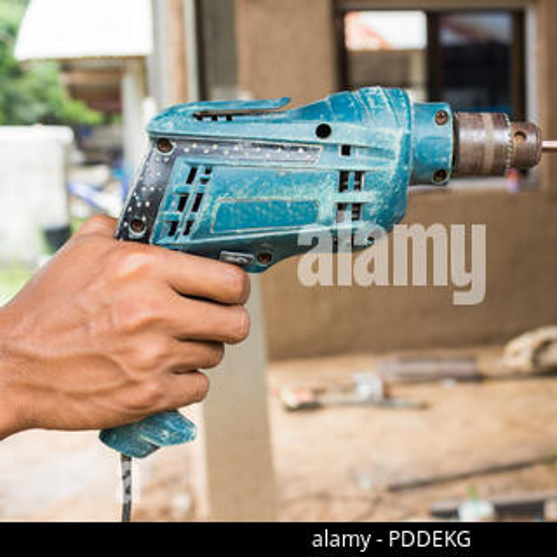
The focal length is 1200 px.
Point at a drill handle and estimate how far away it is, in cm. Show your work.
Pixel: (141, 232)
Edges: (145, 455), (152, 145)
Apparent span = sqrt((152 - 145)**2 + (455 - 145)**2) = 310 px
True span ~ 17.5 cm
Depth = focal length * true span / apparent span = 1200 * 17.5 / 310 = 67.7 cm
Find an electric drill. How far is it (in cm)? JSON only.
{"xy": [300, 185], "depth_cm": 65.4}
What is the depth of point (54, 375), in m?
0.640
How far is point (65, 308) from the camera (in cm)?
63.8
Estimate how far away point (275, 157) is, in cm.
65.2
